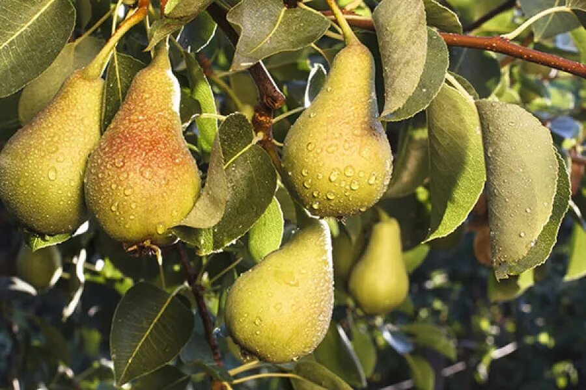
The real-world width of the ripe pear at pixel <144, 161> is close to 5.1 centimetres.
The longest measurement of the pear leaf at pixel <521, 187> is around 8.0 centimetres.
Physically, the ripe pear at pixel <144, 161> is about 9.3 centimetres in length.
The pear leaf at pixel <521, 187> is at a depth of 63.2 centimetres.
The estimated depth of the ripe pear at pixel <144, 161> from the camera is 60.7 centimetres.
